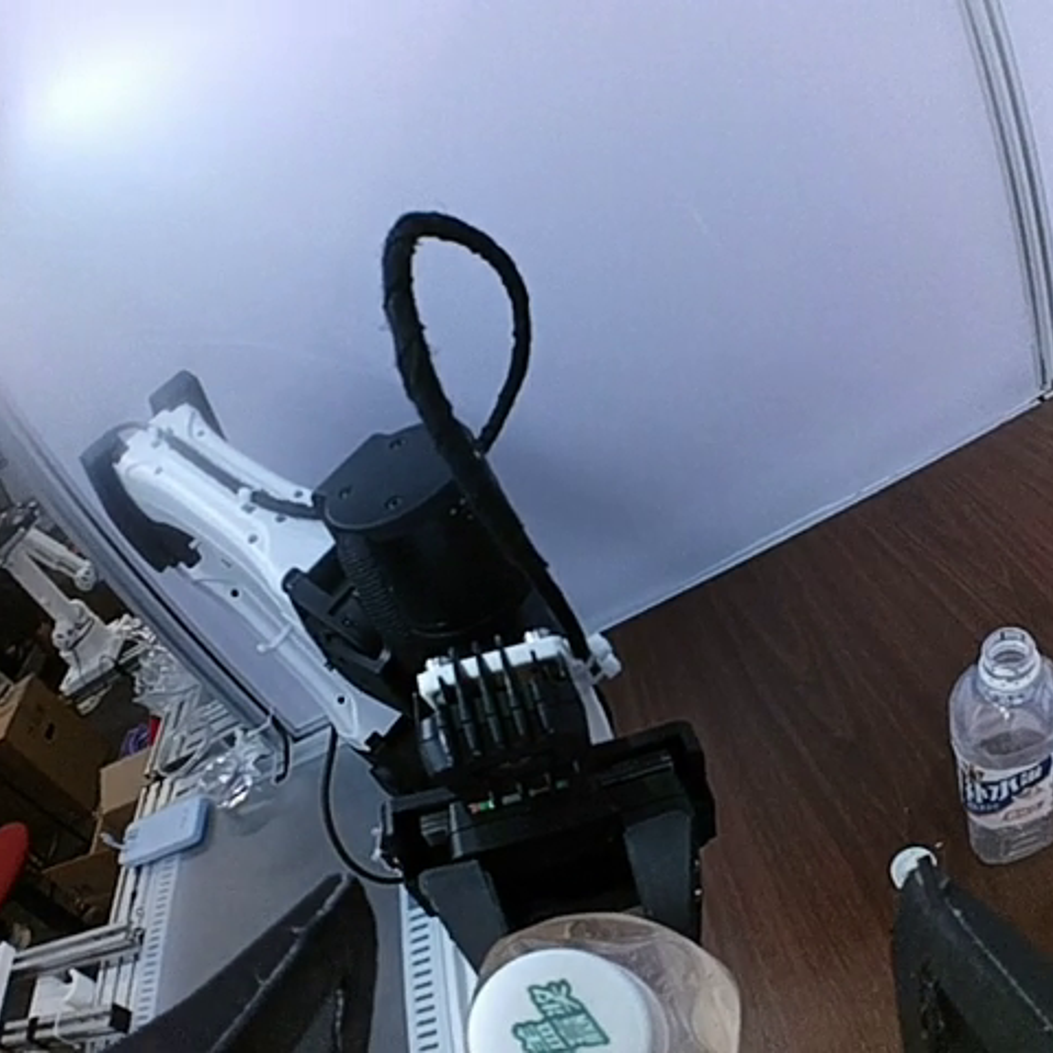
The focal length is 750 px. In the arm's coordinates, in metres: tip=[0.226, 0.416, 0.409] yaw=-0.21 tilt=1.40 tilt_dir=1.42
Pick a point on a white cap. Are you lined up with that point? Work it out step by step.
White cap: at (571, 997)
Going straight down, the gripper lands at: (710, 996)
Error right in the image: about -0.016 m
Error up in the image: about -0.005 m
Image right, in the arm's axes = (cos(yaw), sin(yaw)) = (cos(-0.21), sin(-0.21)) = (0.978, -0.208)
Image up, in the arm's axes = (-sin(yaw), cos(yaw)) = (0.208, 0.978)
Move = error right * image right + error up * image up = -0.016 * (0.978, -0.208) + (-0.005) * (0.208, 0.978) = (-0.017, -0.002) m
Target = tip + move = (0.226, 0.416) + (-0.017, -0.002) = (0.209, 0.414) m
Length of the move = sqrt((-0.017)^2 + (-0.002)^2) = 0.017 m
Lined up (within 0.02 m)? 0.017 < 0.02, so yes
